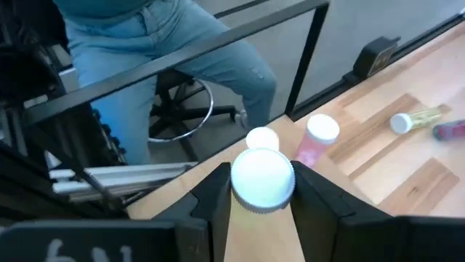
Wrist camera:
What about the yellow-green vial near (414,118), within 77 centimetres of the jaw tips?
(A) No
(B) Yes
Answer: B
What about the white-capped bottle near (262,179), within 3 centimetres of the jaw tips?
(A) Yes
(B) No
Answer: A
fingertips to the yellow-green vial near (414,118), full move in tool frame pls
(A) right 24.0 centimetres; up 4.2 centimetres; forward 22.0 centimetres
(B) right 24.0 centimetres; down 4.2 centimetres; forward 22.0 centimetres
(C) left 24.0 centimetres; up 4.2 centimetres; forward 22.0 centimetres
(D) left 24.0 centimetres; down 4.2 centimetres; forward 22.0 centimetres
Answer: B
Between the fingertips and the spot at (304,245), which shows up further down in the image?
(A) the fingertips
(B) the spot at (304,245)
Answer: B
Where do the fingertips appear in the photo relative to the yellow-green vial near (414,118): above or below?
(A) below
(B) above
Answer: A
